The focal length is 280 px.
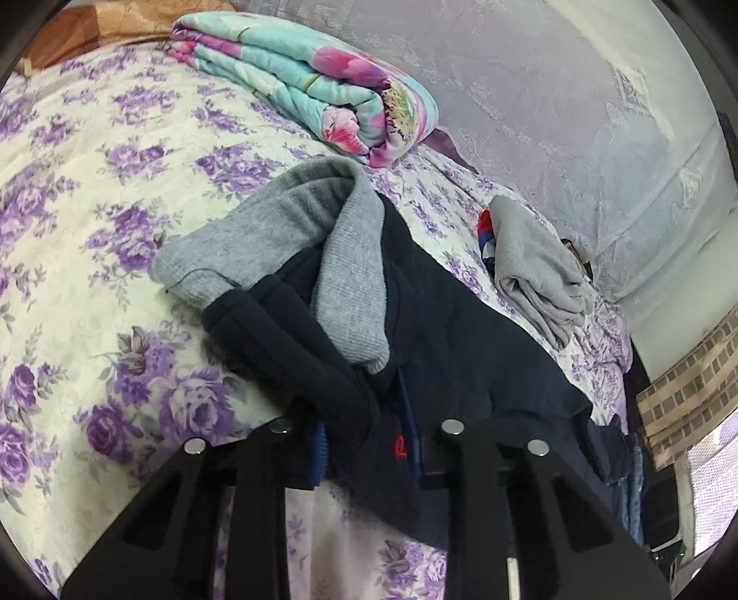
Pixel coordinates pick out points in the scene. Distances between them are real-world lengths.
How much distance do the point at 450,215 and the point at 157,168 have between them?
0.403 m

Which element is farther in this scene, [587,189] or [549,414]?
[587,189]

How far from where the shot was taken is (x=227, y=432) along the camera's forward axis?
8.3 centimetres

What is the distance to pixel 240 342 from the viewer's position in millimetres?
88

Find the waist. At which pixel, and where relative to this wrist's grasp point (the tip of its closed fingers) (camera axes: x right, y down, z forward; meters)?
(351, 277), offset (-0.006, -0.046, -0.009)

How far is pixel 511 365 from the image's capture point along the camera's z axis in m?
0.203

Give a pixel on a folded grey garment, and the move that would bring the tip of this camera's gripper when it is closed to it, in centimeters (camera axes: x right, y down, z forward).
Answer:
(535,272), offset (25.1, -8.1, 23.4)

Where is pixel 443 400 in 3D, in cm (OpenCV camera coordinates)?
(2.7, 3.3, 9.1)

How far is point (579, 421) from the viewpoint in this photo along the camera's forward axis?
23.4cm

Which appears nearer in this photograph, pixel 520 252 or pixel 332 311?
pixel 332 311

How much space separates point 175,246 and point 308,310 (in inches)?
2.41

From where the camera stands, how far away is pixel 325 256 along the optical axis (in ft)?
0.395

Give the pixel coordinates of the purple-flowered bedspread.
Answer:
(92, 231)

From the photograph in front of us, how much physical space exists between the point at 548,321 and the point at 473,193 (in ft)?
1.045

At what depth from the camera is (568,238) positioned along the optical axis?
0.622 meters

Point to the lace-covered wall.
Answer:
[576,92]

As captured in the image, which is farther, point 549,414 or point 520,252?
point 520,252

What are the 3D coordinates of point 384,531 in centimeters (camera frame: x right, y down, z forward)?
(0.9, 10.7, 10.1)

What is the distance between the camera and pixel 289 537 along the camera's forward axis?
75mm

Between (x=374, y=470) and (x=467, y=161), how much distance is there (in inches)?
28.57

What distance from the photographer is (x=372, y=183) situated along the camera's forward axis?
269mm
